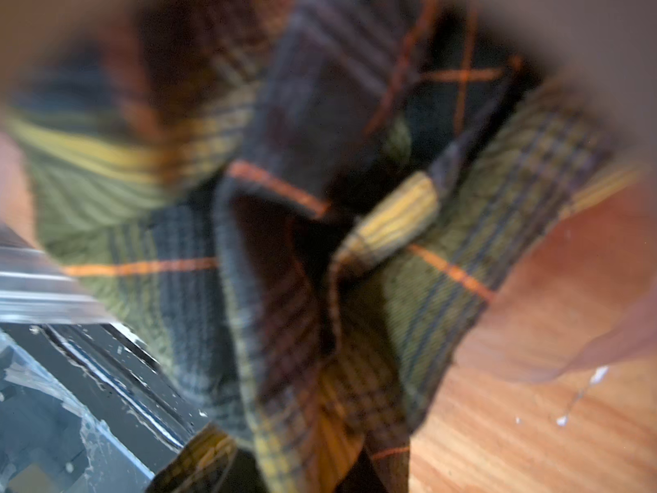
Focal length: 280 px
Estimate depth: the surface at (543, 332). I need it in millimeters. 173 mm
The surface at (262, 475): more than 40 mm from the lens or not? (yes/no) yes
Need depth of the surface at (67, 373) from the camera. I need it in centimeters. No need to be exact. 29 cm
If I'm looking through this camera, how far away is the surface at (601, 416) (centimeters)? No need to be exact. 17 cm
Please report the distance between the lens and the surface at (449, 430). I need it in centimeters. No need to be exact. 19 cm
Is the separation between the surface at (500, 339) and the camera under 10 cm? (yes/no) no
